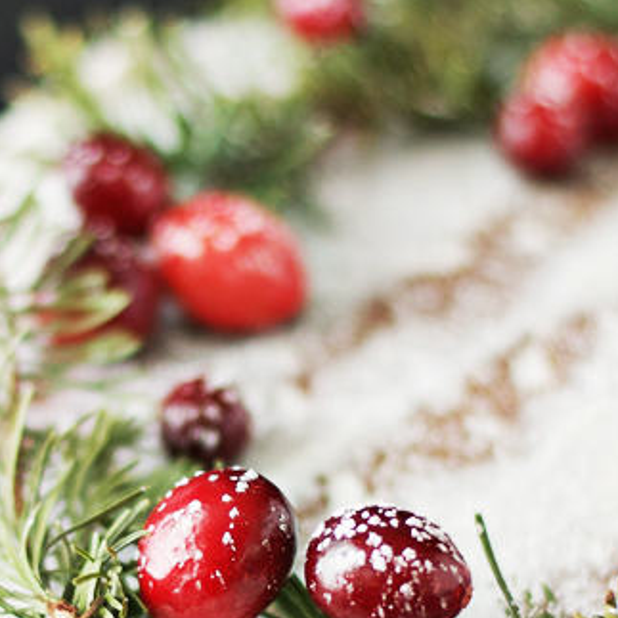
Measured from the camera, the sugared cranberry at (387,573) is 25.6 centimetres away.
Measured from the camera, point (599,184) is 36.4 centimetres away.
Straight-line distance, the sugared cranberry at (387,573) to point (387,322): 8.5 centimetres.
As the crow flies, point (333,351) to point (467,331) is 1.8 centimetres.
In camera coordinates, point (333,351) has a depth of 32.8 centimetres.
